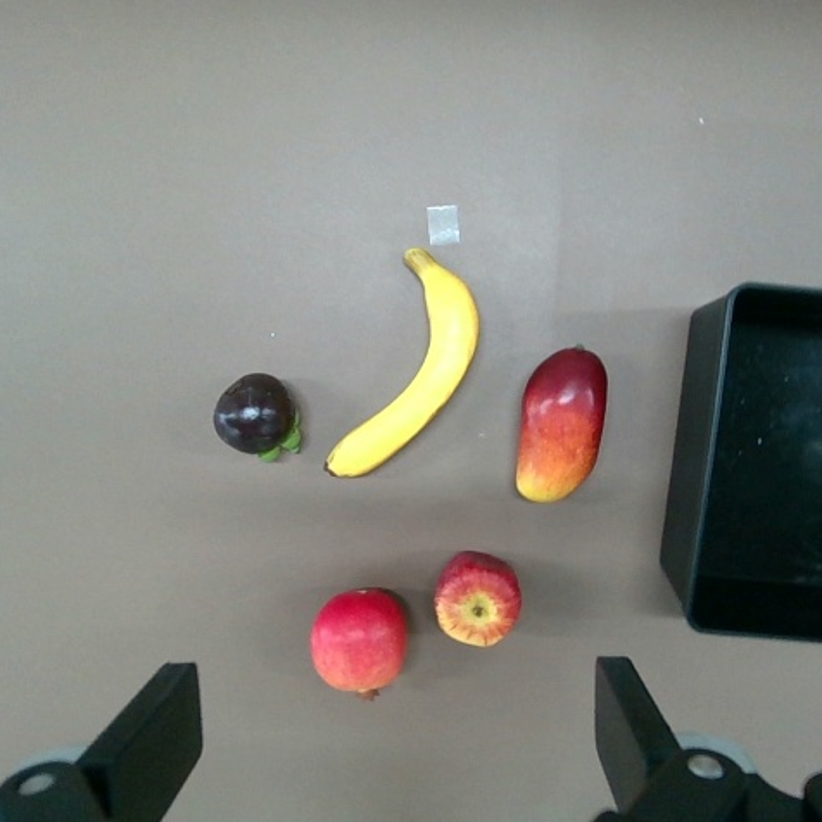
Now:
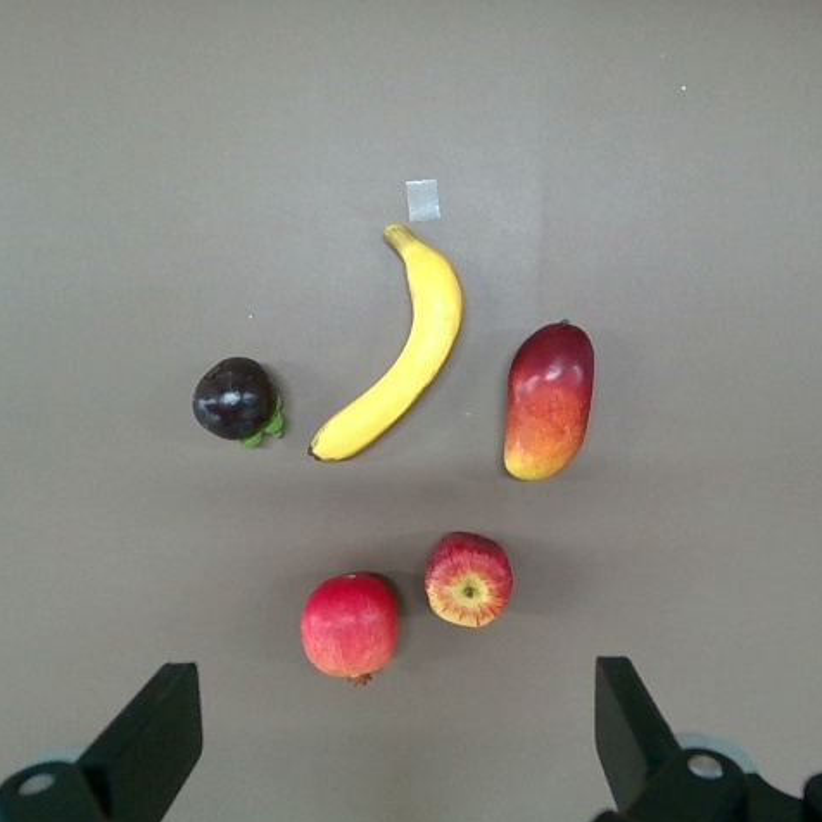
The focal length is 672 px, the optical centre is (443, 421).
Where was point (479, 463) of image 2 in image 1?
[491, 484]
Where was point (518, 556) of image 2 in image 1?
[528, 577]
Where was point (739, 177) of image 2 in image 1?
[756, 208]
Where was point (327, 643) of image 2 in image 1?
[336, 657]
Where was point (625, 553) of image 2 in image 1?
[635, 578]
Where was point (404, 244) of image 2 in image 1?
[424, 267]
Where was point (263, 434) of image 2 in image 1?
[280, 449]
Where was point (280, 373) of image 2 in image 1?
[299, 390]
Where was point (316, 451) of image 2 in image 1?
[332, 467]
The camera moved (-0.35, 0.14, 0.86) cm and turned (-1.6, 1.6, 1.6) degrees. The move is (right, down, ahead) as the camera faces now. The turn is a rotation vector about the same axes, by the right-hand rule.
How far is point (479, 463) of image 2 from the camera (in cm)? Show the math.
In image 1: (491, 484)
Lens distortion: small
With the camera's turn undone = (491, 484) rotated by (1.6, -1.6, -1.6) degrees = (474, 464)
Disparity in x = 474 − 479 = -5 px, too small to triangulate
Depth by eye ≈ 54.8 cm
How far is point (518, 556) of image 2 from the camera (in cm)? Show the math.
In image 1: (528, 577)
Lens distortion: small
With the camera's turn undone = (528, 577) rotated by (1.6, -1.6, -1.6) degrees = (513, 555)
Disparity in x = 513 − 518 = -5 px, too small to triangulate
Depth by eye ≈ 56.0 cm
